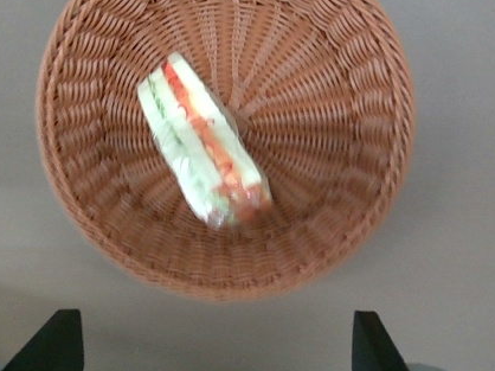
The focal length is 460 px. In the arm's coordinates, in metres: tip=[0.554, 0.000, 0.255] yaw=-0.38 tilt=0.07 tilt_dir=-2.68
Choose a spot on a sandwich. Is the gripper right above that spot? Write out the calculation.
Sandwich: at (203, 142)
Spot straight below the gripper: (245, 206)
Offset right in the picture ≈ -0.031 m
Offset up in the picture ≈ 0.036 m
Picture right, in the arm's axes = (cos(yaw), sin(yaw)) = (cos(-0.38), sin(-0.38)) = (0.929, -0.371)
Picture up, in the arm's axes = (-sin(yaw), cos(yaw)) = (0.371, 0.929)
Move = offset right × picture right + offset up × picture up = -0.031 × (0.929, -0.371) + 0.036 × (0.371, 0.929) = (-0.015, 0.045) m
Target = tip + move = (0.554, 0.000) + (-0.015, 0.045) = (0.539, 0.045) m
Length of the move = √((-0.015)² + 0.045²) = 0.047 m
Lined up (within 0.02 m)? 0.047 ≥ 0.02, so no
